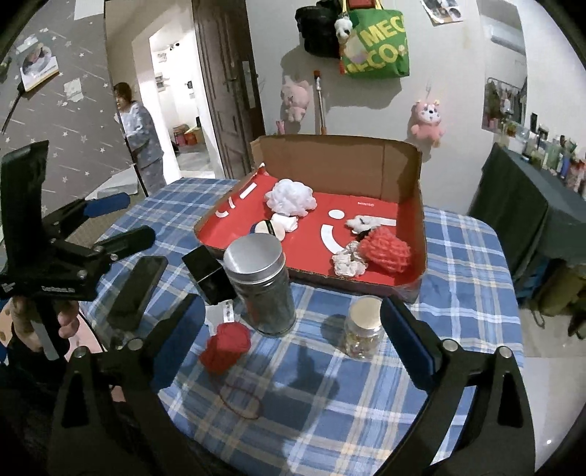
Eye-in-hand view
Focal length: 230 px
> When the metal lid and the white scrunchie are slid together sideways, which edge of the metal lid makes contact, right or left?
right
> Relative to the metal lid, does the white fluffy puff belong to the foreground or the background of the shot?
the background
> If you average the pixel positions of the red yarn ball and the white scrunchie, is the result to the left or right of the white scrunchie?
left
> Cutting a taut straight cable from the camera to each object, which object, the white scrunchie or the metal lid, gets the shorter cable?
the metal lid
